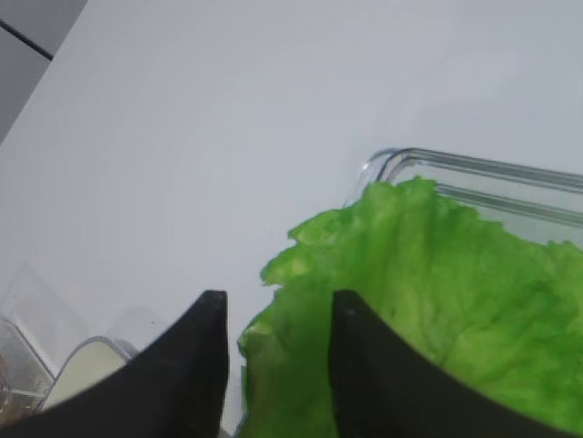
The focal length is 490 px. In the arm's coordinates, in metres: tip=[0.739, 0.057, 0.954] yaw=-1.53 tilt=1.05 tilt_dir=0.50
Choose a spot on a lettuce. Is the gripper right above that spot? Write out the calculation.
Lettuce: pixel (439, 331)
Where the gripper would land: (299, 335)
Offset right in the image ≈ 0.021 m
Offset up in the image ≈ 0.009 m
Image right, in the arm's axes = (cos(yaw), sin(yaw)) = (cos(-1.53), sin(-1.53)) = (0.041, -0.999)
Image up, in the arm's axes = (-sin(yaw), cos(yaw)) = (0.999, 0.041)
Move = offset right * image right + offset up * image up = 0.021 * (0.041, -0.999) + 0.009 * (0.999, 0.041) = (0.010, -0.021) m
New position = tip + move = (0.739, 0.057) + (0.010, -0.021) = (0.749, 0.036) m
Length of the move = sqrt(0.010^2 + (-0.021)^2) = 0.023 m
Lined up (within 0.02 m)? 0.023 >= 0.02, so no
